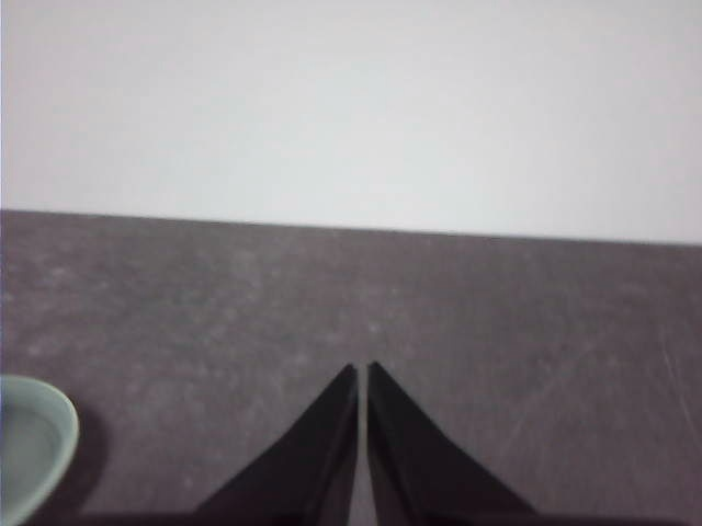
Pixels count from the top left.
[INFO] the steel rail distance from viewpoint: Not found.
